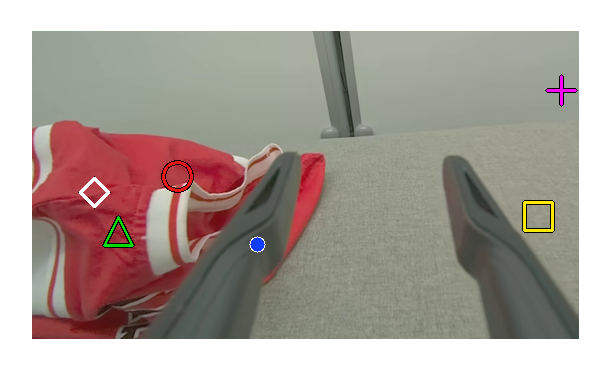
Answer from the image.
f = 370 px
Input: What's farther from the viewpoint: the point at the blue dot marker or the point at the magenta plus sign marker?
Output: the point at the magenta plus sign marker
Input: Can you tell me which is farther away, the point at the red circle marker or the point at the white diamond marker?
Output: the point at the red circle marker
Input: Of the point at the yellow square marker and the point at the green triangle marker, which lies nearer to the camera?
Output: the point at the green triangle marker
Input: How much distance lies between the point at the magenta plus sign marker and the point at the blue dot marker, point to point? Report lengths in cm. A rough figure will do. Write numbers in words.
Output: seventy-one centimetres
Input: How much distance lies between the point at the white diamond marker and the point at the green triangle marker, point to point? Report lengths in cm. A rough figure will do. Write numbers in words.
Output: two centimetres
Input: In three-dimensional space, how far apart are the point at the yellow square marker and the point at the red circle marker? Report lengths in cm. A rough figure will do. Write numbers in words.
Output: twenty-five centimetres
